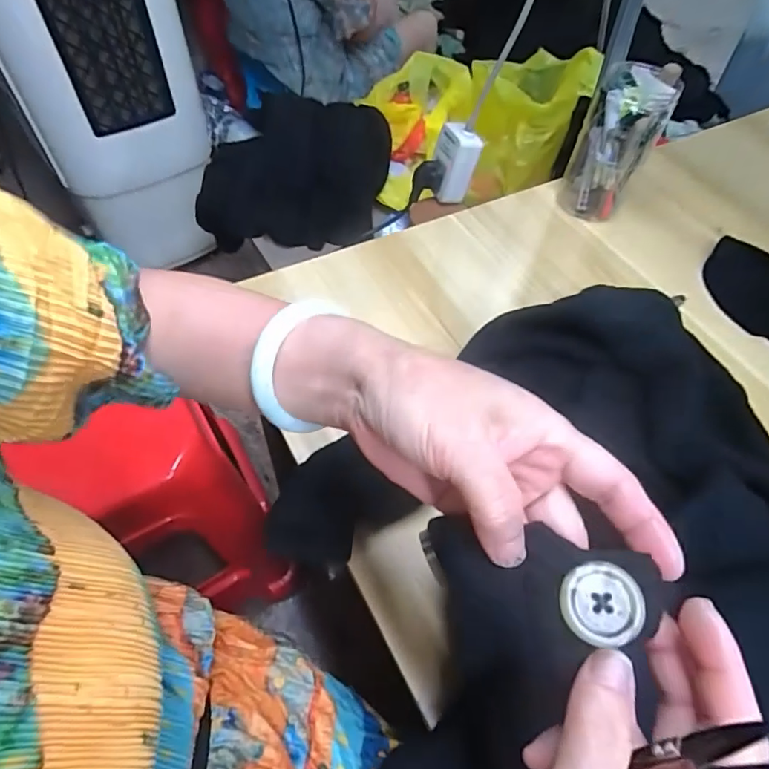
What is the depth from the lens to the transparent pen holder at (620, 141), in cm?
60.4
